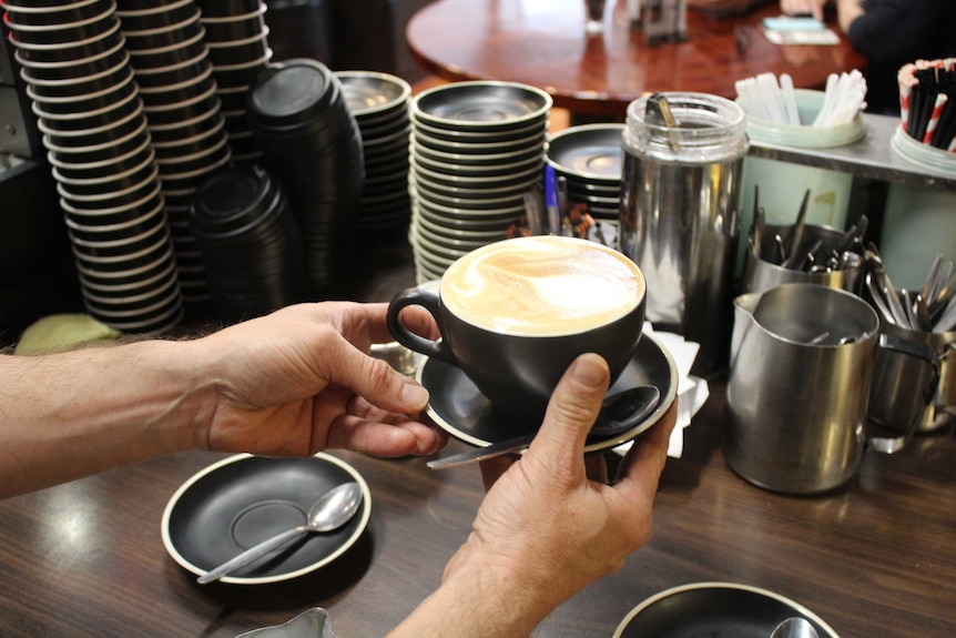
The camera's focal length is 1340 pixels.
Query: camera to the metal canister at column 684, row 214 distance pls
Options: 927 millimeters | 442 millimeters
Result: 927 millimeters
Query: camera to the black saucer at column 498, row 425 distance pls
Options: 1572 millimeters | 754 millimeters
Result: 754 millimeters
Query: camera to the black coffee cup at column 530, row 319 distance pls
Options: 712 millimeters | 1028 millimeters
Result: 712 millimeters
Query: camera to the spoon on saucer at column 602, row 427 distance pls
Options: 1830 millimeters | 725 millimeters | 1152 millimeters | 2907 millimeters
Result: 725 millimeters
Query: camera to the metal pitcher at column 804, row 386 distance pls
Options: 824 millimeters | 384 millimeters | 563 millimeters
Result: 824 millimeters
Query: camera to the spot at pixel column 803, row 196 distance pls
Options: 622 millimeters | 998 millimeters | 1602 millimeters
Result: 998 millimeters
